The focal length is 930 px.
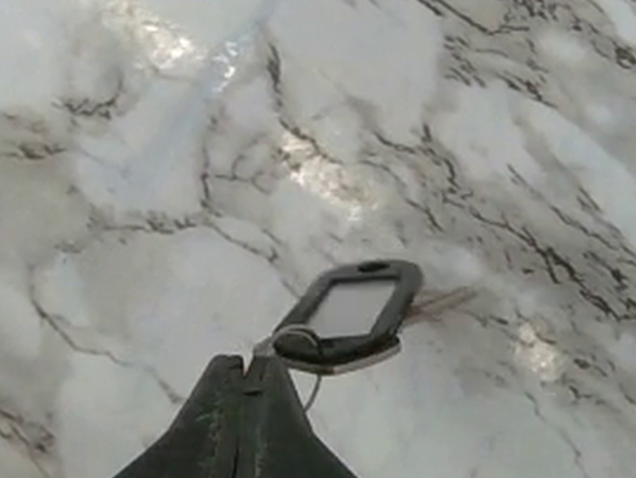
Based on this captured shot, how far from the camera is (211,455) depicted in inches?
3.90

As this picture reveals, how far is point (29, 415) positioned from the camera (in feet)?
0.86

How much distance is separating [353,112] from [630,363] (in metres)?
0.08

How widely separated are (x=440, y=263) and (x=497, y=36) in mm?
52

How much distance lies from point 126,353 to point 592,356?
11.9 centimetres

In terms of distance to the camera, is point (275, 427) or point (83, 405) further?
point (83, 405)

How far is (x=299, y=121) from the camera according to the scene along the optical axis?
0.22 m

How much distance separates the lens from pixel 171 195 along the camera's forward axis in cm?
23.1

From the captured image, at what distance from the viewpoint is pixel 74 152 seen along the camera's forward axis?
0.779 ft

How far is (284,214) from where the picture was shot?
8.75 inches

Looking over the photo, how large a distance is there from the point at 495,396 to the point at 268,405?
0.365 feet

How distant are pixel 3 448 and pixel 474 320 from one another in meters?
0.15

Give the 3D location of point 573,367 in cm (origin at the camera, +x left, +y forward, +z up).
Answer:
(-5.7, 20.8, -2.9)

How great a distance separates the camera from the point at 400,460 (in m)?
0.23

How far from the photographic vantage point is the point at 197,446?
10.2cm

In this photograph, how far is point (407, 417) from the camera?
224 millimetres

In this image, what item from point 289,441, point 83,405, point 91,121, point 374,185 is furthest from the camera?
point 83,405

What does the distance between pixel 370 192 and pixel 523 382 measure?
5.6 cm

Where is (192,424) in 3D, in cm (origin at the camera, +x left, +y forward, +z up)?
(1.5, 11.0, -2.2)

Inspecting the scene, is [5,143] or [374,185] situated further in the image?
[5,143]

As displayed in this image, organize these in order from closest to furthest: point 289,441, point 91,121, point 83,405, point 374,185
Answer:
point 289,441
point 374,185
point 91,121
point 83,405

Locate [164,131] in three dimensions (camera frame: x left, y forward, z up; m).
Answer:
(0.038, 0.228, 0.026)

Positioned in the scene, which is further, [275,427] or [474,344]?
[474,344]
